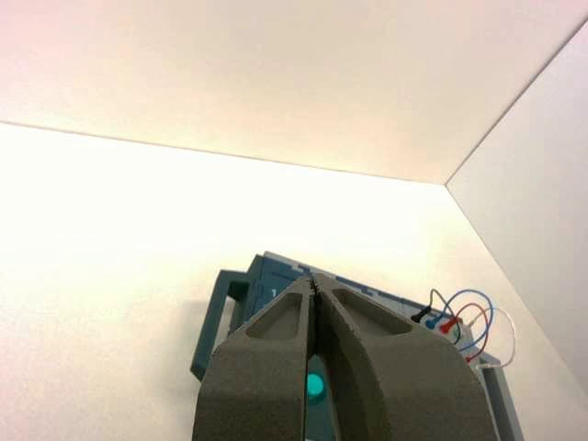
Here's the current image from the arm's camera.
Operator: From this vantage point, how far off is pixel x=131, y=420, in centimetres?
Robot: roughly 39.6 cm
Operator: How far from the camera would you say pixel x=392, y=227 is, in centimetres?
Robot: roughly 79.4 cm
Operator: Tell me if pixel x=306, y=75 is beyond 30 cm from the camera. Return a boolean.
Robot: true
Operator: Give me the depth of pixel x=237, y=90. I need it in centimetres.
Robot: roughly 64.0 cm
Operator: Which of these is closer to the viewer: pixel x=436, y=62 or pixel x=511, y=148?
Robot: pixel x=436, y=62
